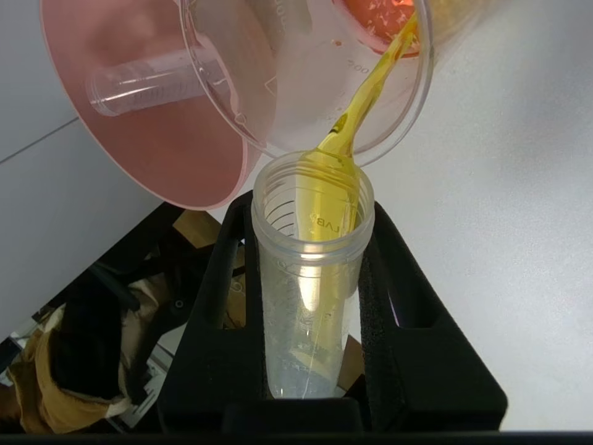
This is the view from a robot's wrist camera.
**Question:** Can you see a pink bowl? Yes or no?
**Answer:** yes

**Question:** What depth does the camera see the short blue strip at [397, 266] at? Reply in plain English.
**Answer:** I'd need a view that shows the short blue strip, and this one doesn't.

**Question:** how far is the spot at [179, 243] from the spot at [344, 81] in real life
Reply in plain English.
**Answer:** 102.9 cm or so.

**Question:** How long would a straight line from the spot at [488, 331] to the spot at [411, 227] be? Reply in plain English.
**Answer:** I'd say 10.2 cm.

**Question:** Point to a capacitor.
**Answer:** This image doesn't seem to have a capacitor in it.

